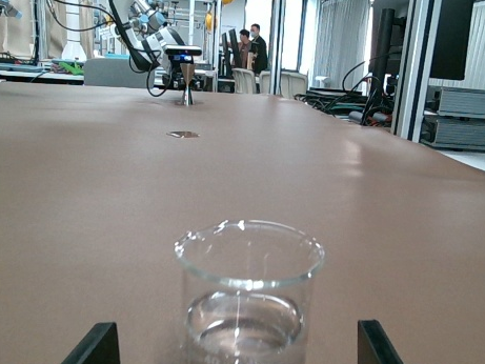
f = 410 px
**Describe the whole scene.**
A clear glass container with some liquid in it stands on a wide brown tabletop, between the two dark fingers of a gripper. A robot arm is mounted at the far side of the table. Behind it are people, chairs, cables and other equipment in a bright room.

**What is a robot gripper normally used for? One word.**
Grasping

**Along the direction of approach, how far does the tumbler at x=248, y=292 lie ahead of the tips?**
4 centimeters

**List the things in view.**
A glass container with liquid, gripper fingers, a brown tabletop, a robot arm, cables, chairs, electronic equipment and people.

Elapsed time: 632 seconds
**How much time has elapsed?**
632 seconds

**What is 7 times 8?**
It is 56

